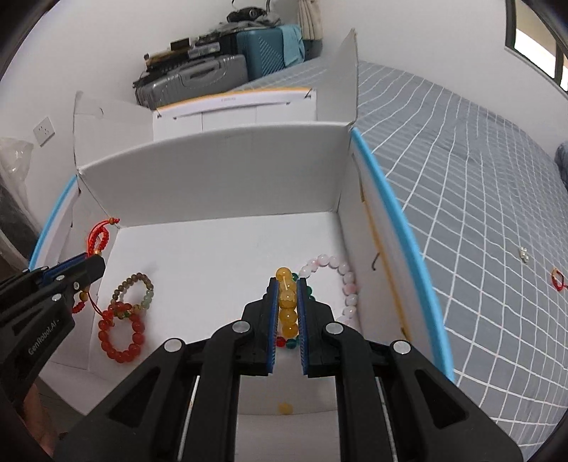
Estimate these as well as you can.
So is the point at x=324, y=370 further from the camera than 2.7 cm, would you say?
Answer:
yes
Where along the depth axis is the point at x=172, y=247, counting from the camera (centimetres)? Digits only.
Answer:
24.3
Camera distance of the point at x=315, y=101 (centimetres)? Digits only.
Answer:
36.8
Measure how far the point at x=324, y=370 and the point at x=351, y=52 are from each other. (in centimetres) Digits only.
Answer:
25.7
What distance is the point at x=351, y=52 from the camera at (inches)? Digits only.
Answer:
6.4
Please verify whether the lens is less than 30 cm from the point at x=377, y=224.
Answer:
yes
